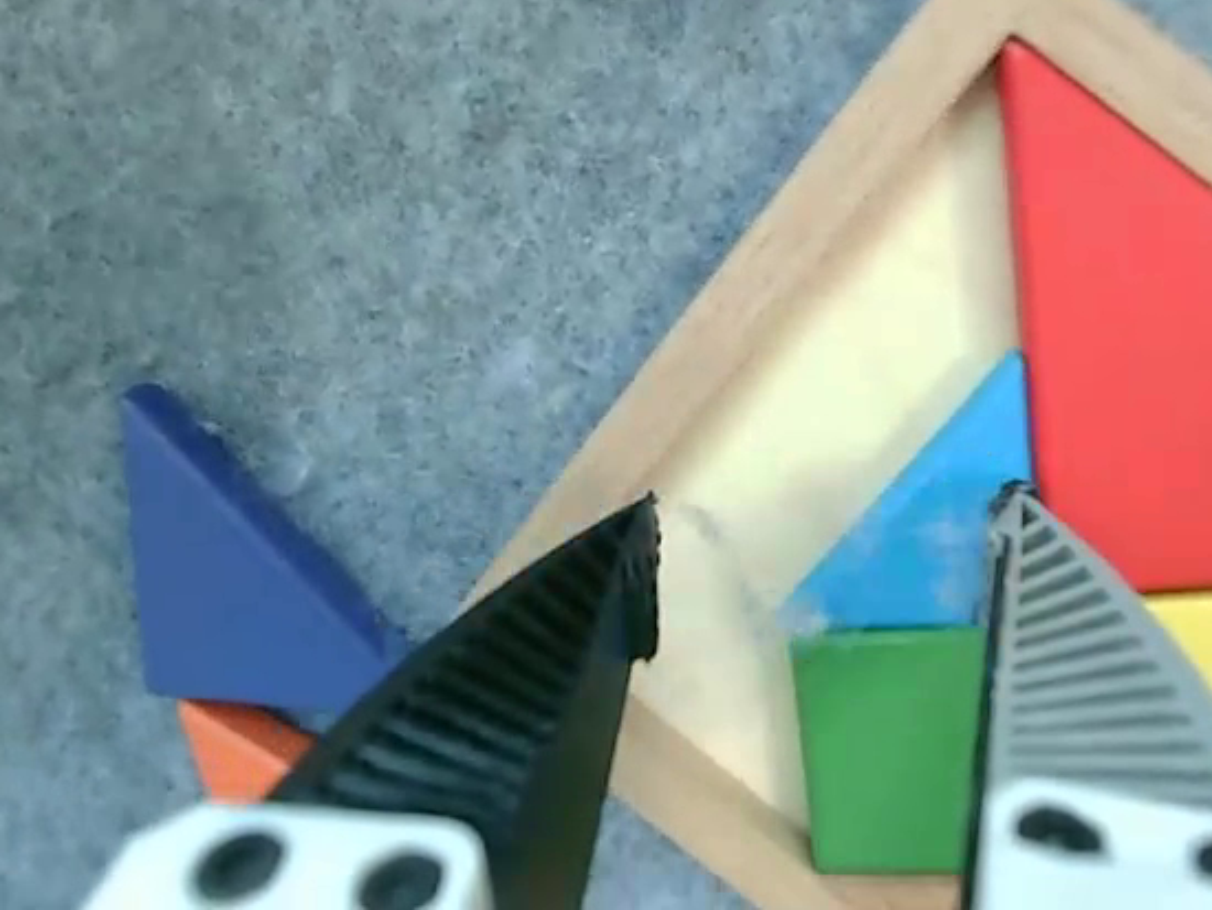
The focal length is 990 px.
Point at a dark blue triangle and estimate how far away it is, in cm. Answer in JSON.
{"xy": [252, 618], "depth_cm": 14.6}
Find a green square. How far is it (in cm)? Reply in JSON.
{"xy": [889, 699], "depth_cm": 13.0}
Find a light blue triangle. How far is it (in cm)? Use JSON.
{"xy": [909, 567], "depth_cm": 12.8}
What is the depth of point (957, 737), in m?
0.130
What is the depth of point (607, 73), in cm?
13.1
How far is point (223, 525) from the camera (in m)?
0.144
